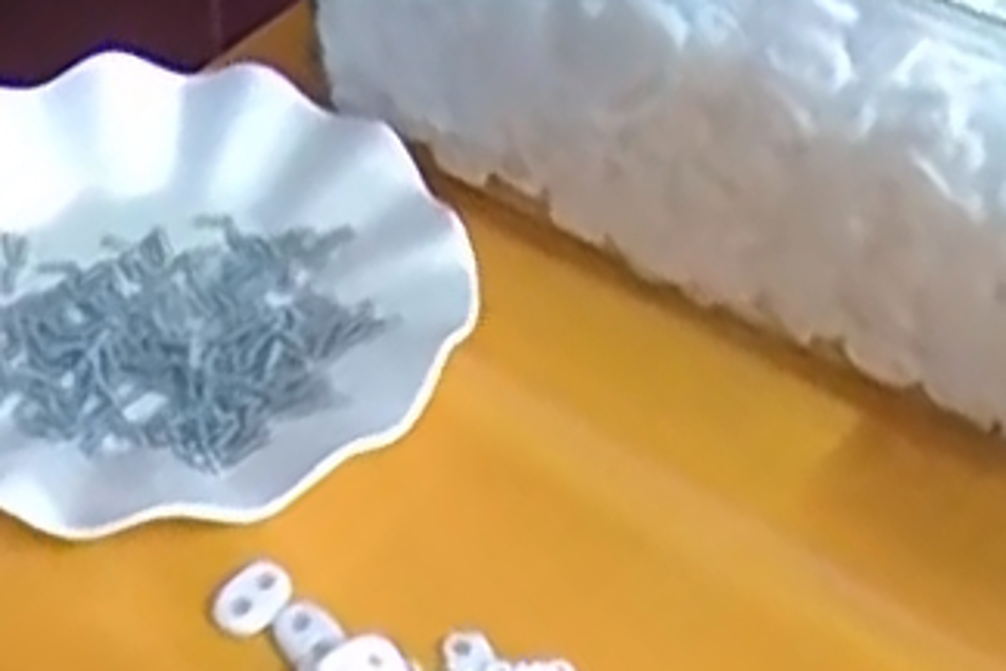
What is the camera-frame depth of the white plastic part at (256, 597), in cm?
46.1
